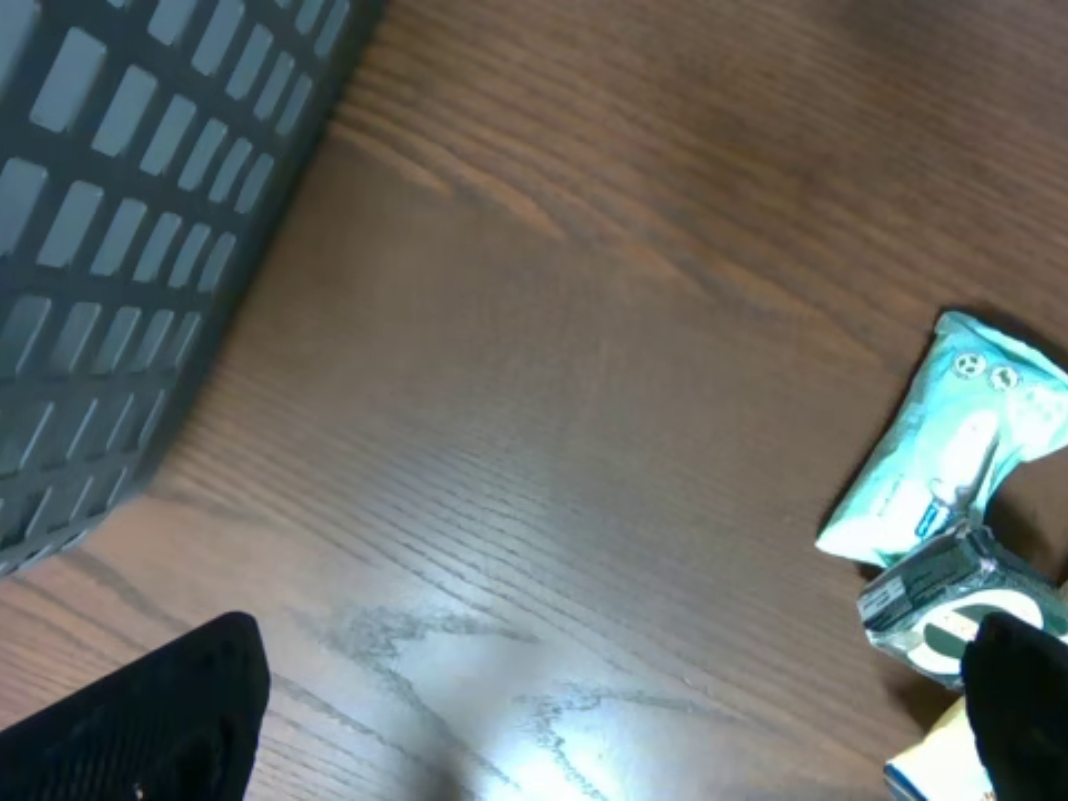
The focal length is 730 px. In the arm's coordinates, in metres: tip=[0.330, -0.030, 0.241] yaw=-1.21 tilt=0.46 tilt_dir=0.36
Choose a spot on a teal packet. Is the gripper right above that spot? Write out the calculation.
Teal packet: at (995, 410)
Where the gripper would land: (605, 477)
Error right in the image ≈ 0.168 m
Error up in the image ≈ 0.034 m
Image right, in the arm's axes = (cos(yaw), sin(yaw)) = (cos(-1.21), sin(-1.21)) = (0.353, -0.936)
Image up, in the arm's axes = (-sin(yaw), cos(yaw)) = (0.936, 0.353)
Move = error right × image right + error up × image up = 0.168 × (0.353, -0.936) + 0.034 × (0.936, 0.353) = (0.091, -0.145) m
Target = tip + move = (0.330, -0.030) + (0.091, -0.145) = (0.421, -0.175) m
Length of the move = √(0.091² + (-0.145)²) = 0.171 m
Lined up (within 0.02 m)? 0.171 ≥ 0.02, so no
